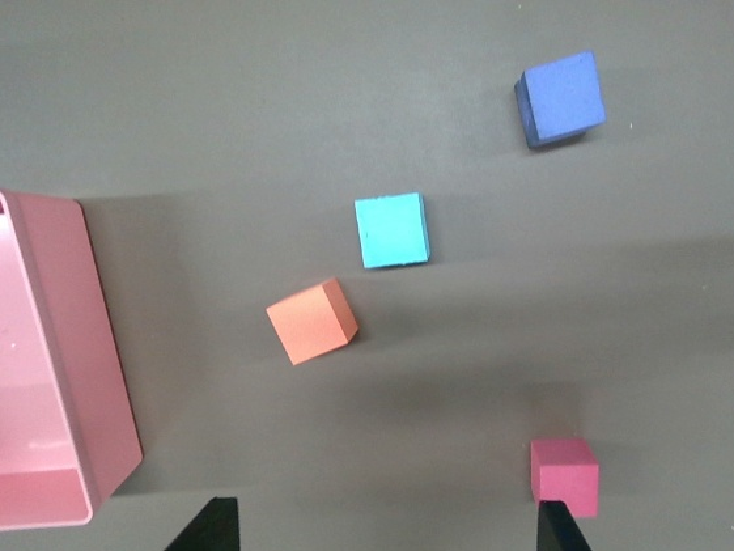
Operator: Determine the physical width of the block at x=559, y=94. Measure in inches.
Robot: about 2.8 in
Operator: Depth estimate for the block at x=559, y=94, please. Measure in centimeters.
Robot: about 42.1 cm
